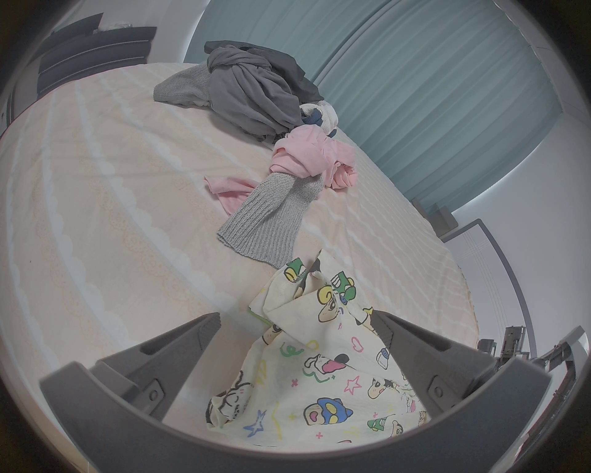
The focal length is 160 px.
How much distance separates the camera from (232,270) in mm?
146

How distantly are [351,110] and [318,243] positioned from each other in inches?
53.52

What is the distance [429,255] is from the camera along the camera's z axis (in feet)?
2.068

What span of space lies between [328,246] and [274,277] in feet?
0.355

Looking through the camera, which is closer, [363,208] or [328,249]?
[328,249]

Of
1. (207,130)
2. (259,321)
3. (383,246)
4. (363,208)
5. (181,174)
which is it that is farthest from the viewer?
(363,208)

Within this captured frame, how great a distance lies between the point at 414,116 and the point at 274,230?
1486 mm

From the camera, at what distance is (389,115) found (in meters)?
0.947

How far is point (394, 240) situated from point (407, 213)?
49.5cm

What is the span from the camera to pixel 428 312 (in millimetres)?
365

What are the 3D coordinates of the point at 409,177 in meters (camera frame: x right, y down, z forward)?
(1.034, -0.530, 1.197)

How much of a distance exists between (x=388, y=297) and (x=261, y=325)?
0.840 ft

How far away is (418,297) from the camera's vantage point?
1.204 feet

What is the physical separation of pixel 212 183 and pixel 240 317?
0.140 m

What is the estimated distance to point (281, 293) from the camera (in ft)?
0.509

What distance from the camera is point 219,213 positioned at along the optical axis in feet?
0.554

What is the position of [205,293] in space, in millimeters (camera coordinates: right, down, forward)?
(-77, 50, 122)

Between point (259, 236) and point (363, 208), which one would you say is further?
point (363, 208)

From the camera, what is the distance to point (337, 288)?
179 millimetres

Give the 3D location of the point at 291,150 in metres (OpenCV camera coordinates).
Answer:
(-0.004, -0.101, 0.175)

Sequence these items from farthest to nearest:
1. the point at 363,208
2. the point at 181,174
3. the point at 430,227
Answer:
1. the point at 430,227
2. the point at 363,208
3. the point at 181,174

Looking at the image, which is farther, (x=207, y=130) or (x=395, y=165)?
(x=395, y=165)

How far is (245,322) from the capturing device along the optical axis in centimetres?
12.8
